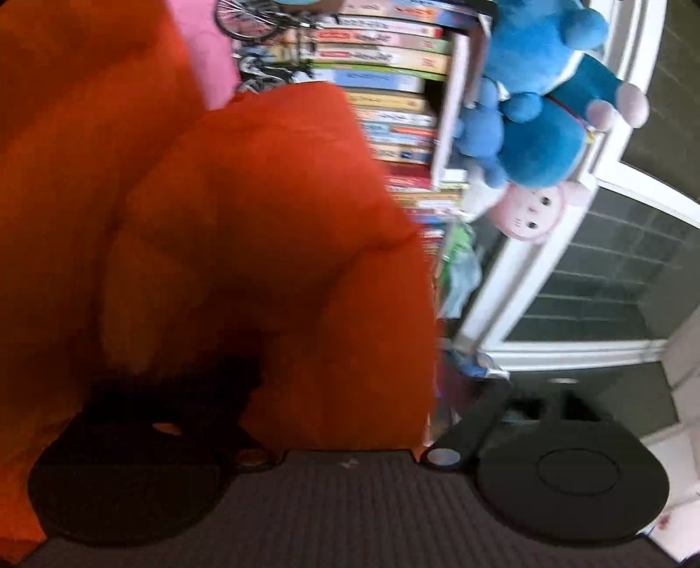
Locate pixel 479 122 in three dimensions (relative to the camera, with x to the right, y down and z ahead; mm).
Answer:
(157, -194, 337)

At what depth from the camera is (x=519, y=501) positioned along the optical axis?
43 millimetres

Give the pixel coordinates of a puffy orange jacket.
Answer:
(263,240)

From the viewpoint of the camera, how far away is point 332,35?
260mm

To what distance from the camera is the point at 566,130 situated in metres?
0.306

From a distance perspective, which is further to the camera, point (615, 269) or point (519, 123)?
point (615, 269)

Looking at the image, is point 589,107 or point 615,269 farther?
point 615,269

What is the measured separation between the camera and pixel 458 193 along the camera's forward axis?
45.5 centimetres

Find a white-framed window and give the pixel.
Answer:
(613, 284)

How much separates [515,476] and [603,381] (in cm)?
145.1

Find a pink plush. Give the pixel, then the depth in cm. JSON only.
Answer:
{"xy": [530, 214], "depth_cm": 49.4}

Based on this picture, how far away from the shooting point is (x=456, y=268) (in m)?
0.618

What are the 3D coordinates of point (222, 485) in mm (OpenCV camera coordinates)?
(-24, 39, 51)

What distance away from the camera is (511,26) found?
223 millimetres

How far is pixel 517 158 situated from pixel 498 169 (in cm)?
3.2

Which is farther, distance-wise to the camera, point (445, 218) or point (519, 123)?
point (445, 218)

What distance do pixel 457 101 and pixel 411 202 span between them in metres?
0.186

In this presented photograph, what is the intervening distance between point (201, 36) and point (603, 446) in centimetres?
31.7

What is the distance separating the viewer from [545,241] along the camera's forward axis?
2.042ft

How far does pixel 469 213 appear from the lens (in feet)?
1.726
